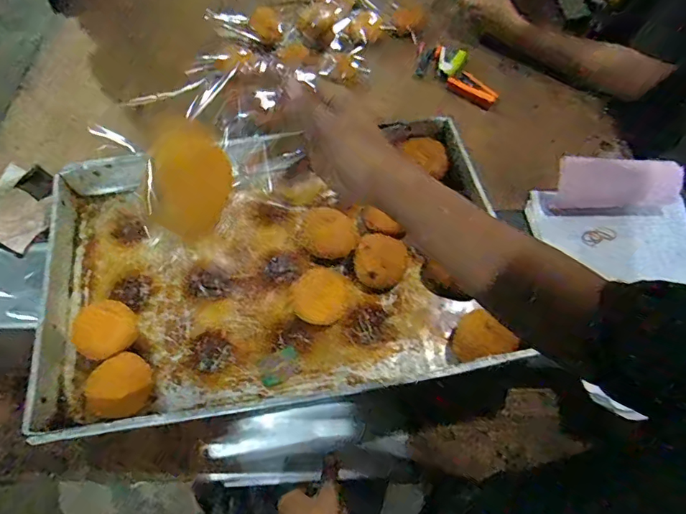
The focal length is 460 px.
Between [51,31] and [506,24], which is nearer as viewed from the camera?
[506,24]

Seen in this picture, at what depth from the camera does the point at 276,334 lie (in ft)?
2.007

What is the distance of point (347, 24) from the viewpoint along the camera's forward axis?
94.2 centimetres

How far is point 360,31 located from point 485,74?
26.1cm

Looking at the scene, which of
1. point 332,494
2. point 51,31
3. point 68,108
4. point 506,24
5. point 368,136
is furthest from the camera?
point 51,31

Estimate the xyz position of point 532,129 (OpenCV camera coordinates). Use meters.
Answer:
(0.345, -0.234, 0.892)

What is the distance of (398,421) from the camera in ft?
1.985

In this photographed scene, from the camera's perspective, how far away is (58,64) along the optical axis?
0.972 metres

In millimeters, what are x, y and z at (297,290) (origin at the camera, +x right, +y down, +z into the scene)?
(-62, 45, 622)

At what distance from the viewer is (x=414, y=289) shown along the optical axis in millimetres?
650

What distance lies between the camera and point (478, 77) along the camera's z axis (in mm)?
906

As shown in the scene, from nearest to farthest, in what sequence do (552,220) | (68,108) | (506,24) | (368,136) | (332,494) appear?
(368,136), (332,494), (552,220), (68,108), (506,24)

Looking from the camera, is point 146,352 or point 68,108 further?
point 68,108

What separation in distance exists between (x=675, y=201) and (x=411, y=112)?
0.455 m

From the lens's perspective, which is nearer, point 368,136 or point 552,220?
point 368,136

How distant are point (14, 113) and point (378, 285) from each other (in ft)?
2.656

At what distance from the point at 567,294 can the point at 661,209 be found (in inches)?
17.09

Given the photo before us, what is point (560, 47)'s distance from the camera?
0.919m

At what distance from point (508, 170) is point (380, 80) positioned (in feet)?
1.002

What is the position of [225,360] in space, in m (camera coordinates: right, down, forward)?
(-0.154, 0.135, 0.594)

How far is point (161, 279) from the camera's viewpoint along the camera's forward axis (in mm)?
642

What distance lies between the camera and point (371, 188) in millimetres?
368

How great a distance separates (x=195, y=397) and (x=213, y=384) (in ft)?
0.087
